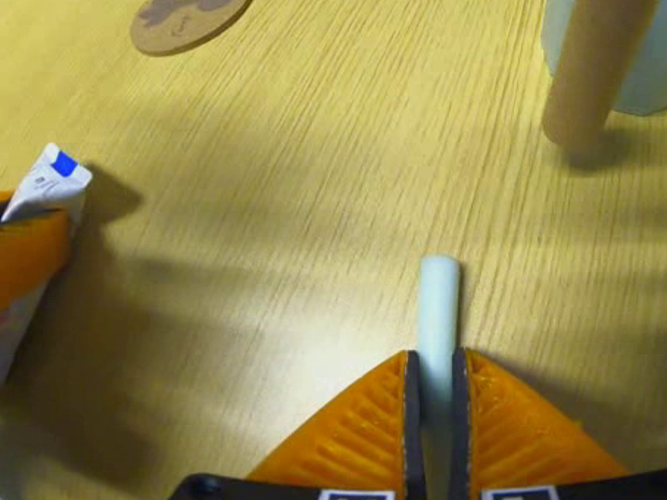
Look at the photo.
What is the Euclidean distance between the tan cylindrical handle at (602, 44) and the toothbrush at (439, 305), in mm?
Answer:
102 mm
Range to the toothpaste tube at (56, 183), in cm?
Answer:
18.2 cm
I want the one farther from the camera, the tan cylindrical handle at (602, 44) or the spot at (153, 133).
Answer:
The spot at (153, 133)
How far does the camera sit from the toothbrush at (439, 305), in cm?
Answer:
15.0 cm
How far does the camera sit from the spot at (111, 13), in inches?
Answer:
10.6 in
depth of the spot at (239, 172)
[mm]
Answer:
196 mm
